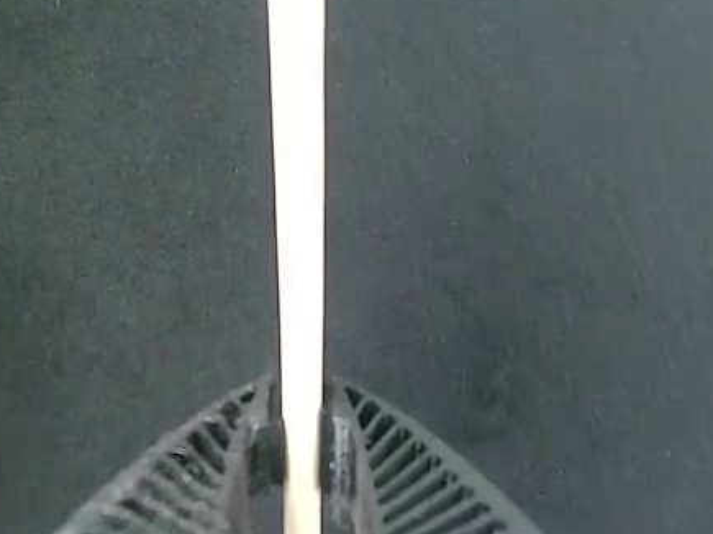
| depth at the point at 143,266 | 0.281 m |
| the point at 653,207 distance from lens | 0.360 m |
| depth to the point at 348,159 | 0.321 m |
